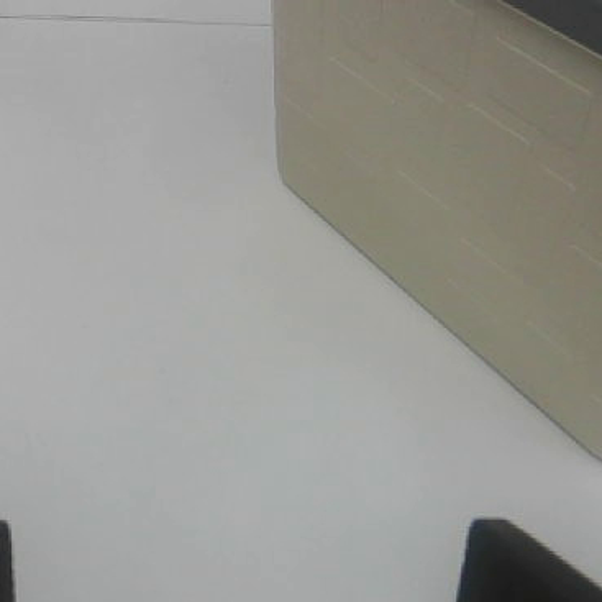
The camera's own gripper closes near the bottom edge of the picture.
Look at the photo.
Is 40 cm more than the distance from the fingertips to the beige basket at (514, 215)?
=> yes
